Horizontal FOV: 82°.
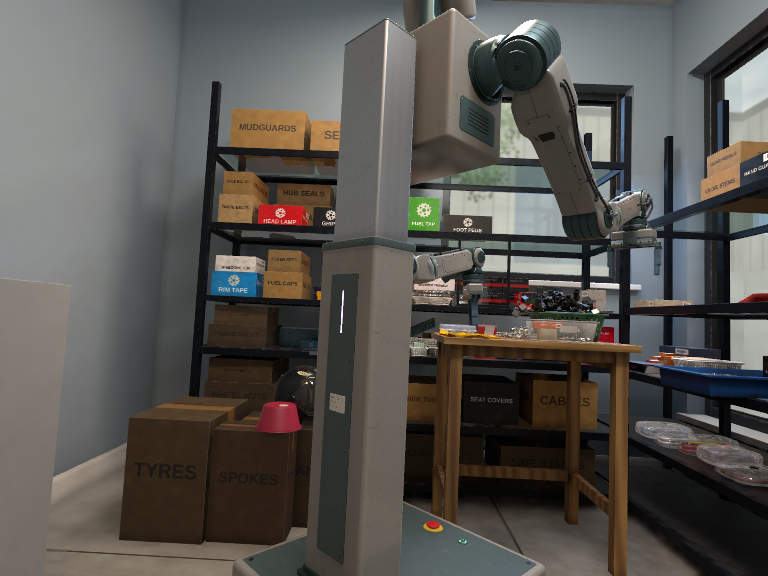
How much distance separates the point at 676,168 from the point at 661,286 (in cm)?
64.4

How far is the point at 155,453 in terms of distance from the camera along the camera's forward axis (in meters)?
1.484

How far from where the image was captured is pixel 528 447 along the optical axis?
193.5 centimetres

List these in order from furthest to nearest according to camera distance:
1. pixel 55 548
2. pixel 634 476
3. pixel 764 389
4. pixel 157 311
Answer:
pixel 157 311, pixel 634 476, pixel 55 548, pixel 764 389

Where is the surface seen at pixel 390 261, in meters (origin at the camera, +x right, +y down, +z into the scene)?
(0.012, -0.050, 0.835)

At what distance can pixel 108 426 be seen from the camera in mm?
2042

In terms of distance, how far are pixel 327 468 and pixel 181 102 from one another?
95.04 inches

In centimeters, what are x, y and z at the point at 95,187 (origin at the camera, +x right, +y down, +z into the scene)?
(-122.1, -42.5, 188.2)

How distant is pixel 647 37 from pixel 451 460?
2.574 metres

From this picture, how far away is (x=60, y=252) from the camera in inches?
66.96

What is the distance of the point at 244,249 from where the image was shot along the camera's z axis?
2.458 m

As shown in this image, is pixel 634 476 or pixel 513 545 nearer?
pixel 513 545

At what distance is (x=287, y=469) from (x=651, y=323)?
2025 mm

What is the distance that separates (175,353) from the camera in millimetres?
2425

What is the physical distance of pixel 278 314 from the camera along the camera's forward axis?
7.358 ft

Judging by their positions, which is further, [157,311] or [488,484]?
[157,311]

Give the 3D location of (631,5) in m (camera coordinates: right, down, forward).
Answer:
(1.400, -1.598, 2.516)

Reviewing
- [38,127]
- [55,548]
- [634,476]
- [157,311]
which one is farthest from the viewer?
[157,311]

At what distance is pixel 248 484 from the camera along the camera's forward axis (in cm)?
149.1

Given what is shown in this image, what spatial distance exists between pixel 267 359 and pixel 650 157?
7.537 feet

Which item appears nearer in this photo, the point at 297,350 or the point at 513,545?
the point at 513,545

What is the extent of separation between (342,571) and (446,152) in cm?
83.1

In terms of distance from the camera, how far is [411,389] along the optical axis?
1.957 m
